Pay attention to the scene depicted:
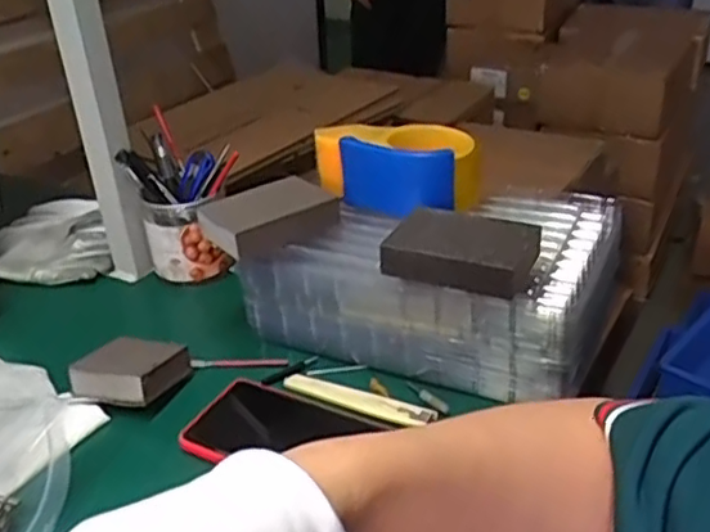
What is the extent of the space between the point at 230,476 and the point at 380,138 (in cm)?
43.4

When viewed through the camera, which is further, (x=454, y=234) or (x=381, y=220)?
(x=381, y=220)

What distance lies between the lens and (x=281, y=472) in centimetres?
24.6

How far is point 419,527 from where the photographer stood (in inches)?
11.36

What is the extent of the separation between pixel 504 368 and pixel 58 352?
0.452m

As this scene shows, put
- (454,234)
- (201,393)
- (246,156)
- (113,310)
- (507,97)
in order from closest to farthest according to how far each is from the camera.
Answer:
(454,234) → (201,393) → (113,310) → (246,156) → (507,97)

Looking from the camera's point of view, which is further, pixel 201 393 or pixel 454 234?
pixel 201 393

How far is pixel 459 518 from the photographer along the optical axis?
0.299 metres

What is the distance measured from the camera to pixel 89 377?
587 millimetres

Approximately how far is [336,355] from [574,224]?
224 millimetres

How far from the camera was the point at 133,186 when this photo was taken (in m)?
0.702

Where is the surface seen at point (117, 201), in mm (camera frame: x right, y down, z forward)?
(-223, -61, 719)

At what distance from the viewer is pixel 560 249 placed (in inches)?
23.13

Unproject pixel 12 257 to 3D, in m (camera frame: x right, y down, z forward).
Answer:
(-0.351, -0.009, 0.785)

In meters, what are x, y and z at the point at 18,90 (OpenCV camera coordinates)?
(-0.792, -0.414, 1.806)

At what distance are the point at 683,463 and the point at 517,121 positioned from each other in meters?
1.838

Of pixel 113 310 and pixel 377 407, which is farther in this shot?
pixel 113 310

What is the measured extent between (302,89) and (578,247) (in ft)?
2.908

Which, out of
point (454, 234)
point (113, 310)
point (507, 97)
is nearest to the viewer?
point (454, 234)

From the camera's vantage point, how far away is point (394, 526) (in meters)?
0.281

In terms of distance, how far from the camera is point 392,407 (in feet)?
1.848

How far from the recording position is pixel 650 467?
1.031ft

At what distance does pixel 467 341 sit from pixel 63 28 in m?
0.420
